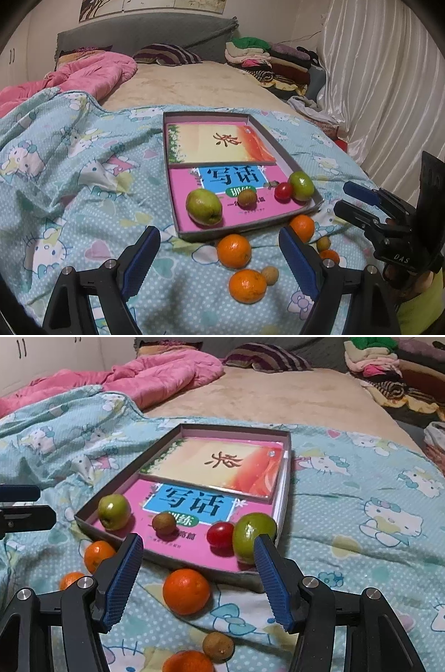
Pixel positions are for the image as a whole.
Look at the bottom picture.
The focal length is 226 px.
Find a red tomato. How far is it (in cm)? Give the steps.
Location: (219, 534)
Edge pixels: (218, 548), (221, 521)
Apparent span = √((221 − 218)² + (548 − 521)²) = 27 px
True span ≈ 2.7 cm
Distance = focal length × true span ÷ apparent span = 226 × 2.7 ÷ 27 = 22.6 cm
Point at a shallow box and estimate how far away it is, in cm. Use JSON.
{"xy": [281, 517], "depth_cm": 21.0}
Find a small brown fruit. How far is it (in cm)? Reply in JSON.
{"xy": [164, 523], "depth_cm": 23.5}
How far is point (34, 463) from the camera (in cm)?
36.5
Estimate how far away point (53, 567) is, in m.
0.205
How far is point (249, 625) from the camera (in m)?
0.142
